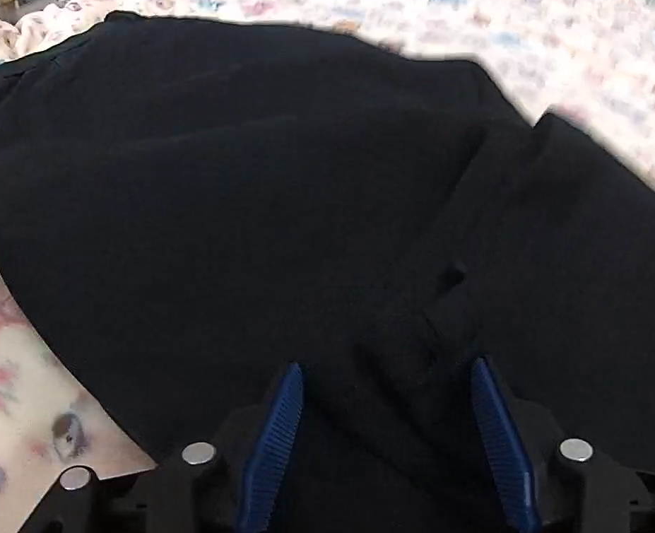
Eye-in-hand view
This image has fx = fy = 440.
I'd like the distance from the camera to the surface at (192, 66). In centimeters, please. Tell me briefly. The camera is 24.4 cm from the surface at (192, 66).
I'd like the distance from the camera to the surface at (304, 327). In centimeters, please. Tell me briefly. The camera is 13.9 cm from the surface at (304, 327).
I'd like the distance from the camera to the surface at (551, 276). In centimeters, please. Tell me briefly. The camera is 13.9 cm from the surface at (551, 276).
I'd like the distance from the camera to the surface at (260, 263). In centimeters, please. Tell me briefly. The camera is 15.4 cm from the surface at (260, 263).
